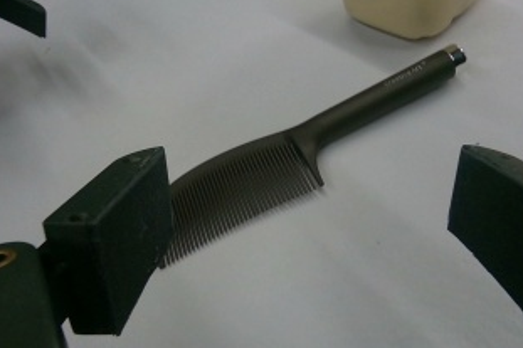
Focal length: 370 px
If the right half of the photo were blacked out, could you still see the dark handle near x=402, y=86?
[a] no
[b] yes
a
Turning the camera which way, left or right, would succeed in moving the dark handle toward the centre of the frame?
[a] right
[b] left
a
